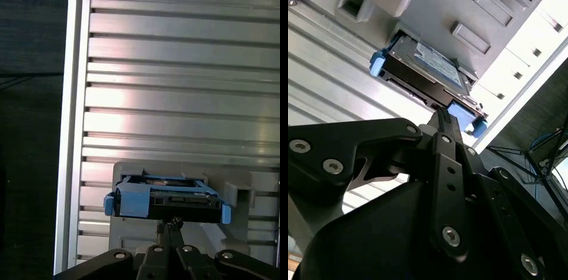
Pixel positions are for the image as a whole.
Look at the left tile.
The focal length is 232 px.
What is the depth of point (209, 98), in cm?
36.8
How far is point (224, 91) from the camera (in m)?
0.368
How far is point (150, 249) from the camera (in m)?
0.111
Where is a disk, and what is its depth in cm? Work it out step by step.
Pixel: (166, 201)
Opposite edges: (108, 193), (224, 201)
Apparent size = √((224 − 108)² + (201 − 193)²) = 116 px
Real size ≈ 11.1 cm
Distance = focal length × real size / apparent size = 232 × 11.1 / 116 = 22.2 cm
